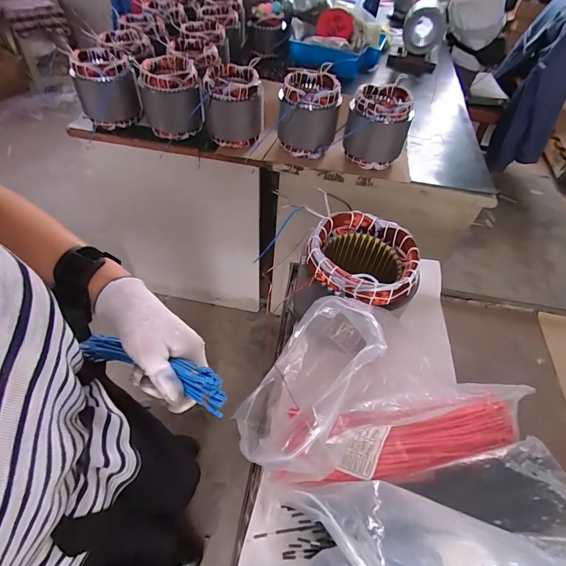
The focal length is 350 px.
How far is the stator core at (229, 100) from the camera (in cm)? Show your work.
Edge pixels: (233, 63), (233, 148)
Real size ~ 22.6 cm
Apparent size = 148 - 63 = 85 px
Distance from the camera = focal length * real size / apparent size = 350 * 22.6 / 85 = 93.1 cm
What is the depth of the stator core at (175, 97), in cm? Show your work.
Edge pixels: (171, 54), (171, 140)
Real size ~ 23.0 cm
Apparent size = 140 - 54 = 86 px
Distance from the camera = focal length * real size / apparent size = 350 * 23.0 / 86 = 93.6 cm
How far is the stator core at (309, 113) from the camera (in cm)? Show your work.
Edge pixels: (309, 69), (309, 159)
Real size ~ 23.4 cm
Apparent size = 159 - 69 = 90 px
Distance from the camera = focal length * real size / apparent size = 350 * 23.4 / 90 = 91.0 cm
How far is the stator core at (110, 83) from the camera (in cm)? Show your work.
Edge pixels: (111, 47), (110, 130)
Real size ~ 22.9 cm
Apparent size = sqrt((111 - 110)**2 + (130 - 47)**2) = 83 px
Distance from the camera = focal length * real size / apparent size = 350 * 22.9 / 83 = 96.6 cm
